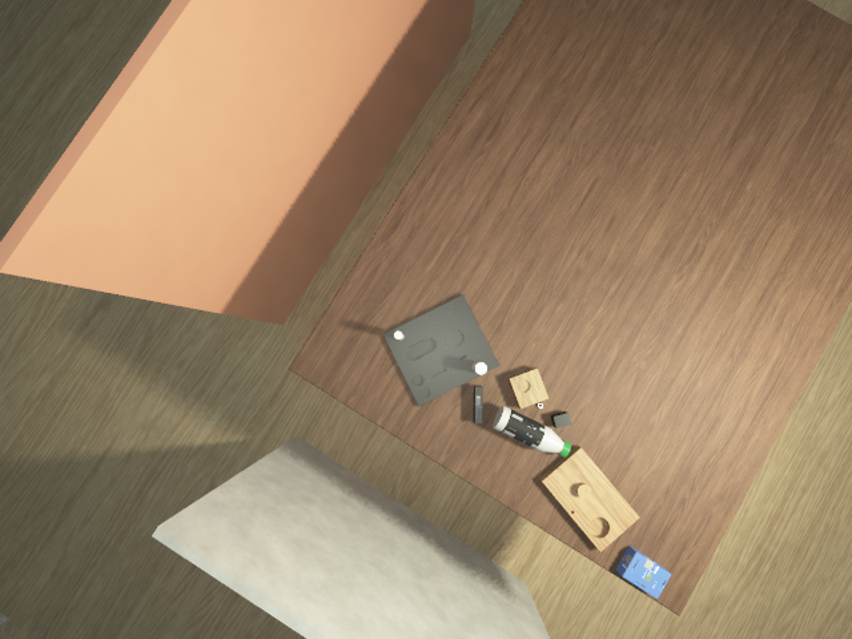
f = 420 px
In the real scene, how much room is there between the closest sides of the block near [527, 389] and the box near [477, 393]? 5.5 cm.
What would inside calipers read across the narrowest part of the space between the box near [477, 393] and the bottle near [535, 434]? 2.2 cm.
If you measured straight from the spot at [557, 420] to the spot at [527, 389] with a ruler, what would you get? 8.2 cm.
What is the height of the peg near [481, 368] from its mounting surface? 5.1 cm.
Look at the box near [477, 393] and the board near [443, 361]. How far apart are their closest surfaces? 1.3 cm.
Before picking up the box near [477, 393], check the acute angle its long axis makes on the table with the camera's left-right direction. 89 degrees.
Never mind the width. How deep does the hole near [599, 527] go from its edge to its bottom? 1.2 cm.
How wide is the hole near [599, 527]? 4.0 cm.
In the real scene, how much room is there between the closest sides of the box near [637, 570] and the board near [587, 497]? 3.7 cm.
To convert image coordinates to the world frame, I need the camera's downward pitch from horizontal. 86 degrees.
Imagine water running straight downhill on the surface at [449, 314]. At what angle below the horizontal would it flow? 0 degrees.
